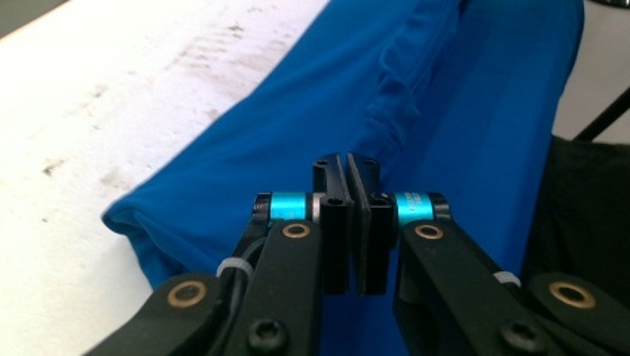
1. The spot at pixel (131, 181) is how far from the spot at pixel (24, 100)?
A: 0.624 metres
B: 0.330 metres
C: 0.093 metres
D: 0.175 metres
D
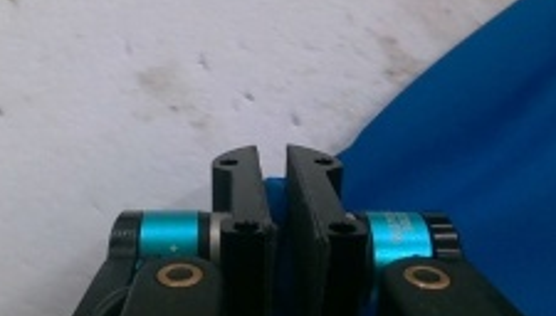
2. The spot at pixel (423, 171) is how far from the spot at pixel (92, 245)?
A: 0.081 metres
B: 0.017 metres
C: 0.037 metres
A
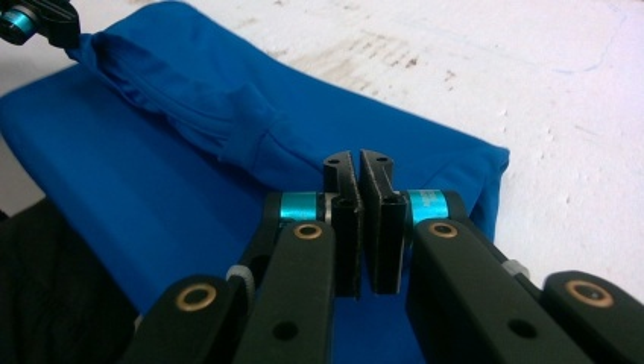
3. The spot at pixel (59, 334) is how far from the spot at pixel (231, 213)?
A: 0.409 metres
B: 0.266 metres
B
